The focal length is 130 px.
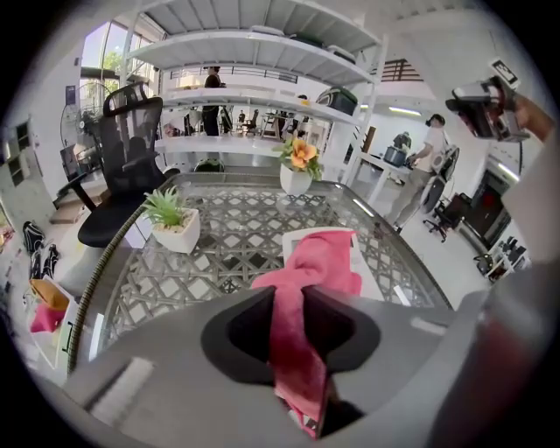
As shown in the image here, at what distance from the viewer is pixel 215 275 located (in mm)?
162

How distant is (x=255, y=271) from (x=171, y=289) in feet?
0.381

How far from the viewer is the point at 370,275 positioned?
16.0 centimetres

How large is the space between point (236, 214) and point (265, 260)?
0.413 feet

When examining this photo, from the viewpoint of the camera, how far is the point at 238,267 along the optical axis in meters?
0.179

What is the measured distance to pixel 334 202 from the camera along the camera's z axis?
1.260ft

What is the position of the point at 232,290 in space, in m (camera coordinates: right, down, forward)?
(-0.064, 0.088, 0.151)

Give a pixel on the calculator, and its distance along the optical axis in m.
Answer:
(372, 281), 0.153 m

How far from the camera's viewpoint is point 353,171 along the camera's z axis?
1.666 m

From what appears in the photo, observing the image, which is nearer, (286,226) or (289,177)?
(286,226)

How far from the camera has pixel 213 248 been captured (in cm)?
19.3

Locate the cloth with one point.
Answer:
(319, 267)

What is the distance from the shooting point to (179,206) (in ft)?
0.480

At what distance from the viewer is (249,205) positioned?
0.303m

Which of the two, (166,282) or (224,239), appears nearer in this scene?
(166,282)

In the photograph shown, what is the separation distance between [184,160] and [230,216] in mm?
1407

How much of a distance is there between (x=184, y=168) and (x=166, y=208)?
127.5 centimetres

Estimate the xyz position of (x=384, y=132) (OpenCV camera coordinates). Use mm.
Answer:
(3573, -3156, 3369)

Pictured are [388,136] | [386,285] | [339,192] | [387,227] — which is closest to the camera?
[386,285]
